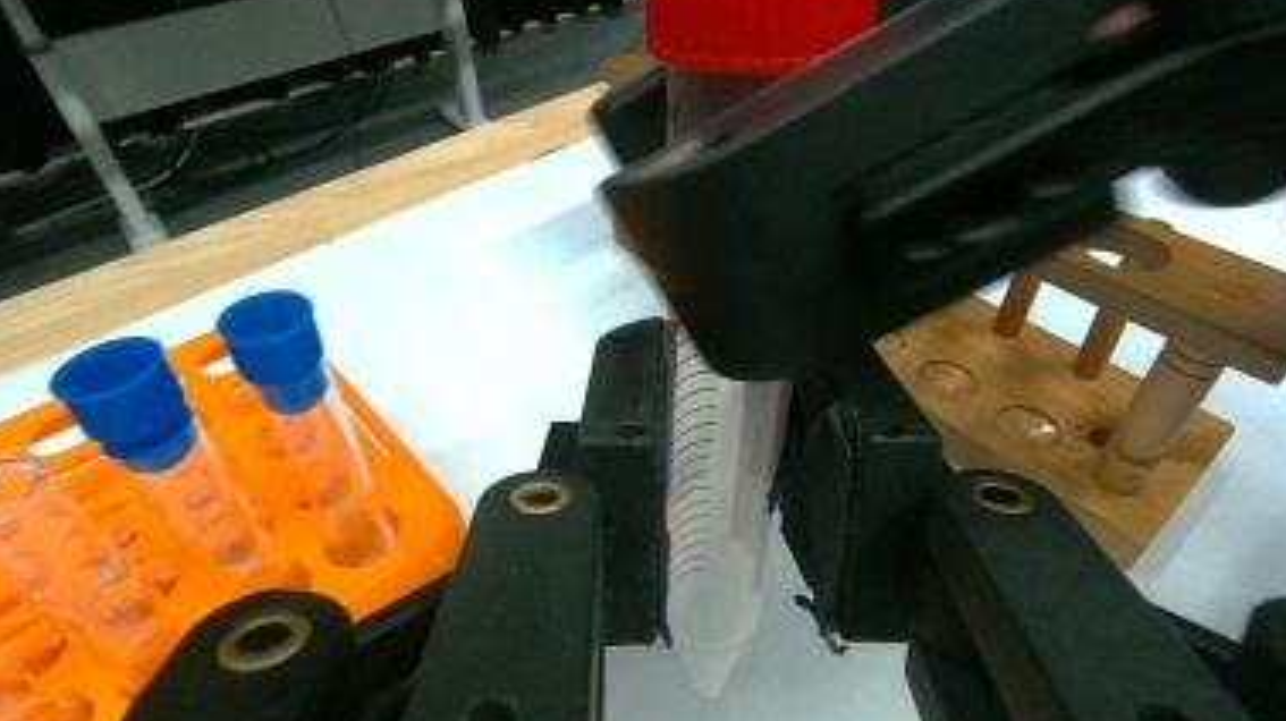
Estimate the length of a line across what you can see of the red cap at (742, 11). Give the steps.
True size ≈ 2.1 cm
Edge pixels: (648, 11), (876, 11)
Size in the image = 876 - 648 = 228 px
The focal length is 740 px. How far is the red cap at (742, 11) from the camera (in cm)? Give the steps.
Distance from the camera = focal length × true size / size in the image = 740 × 2.1 / 228 = 6.8 cm
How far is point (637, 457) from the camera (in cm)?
7.5
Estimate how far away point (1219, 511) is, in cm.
23.3
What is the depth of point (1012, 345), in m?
0.269
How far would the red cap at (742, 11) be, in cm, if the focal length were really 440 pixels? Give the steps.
Distance from the camera = focal length × true size / size in the image = 440 × 2.1 / 228 = 4.1 cm
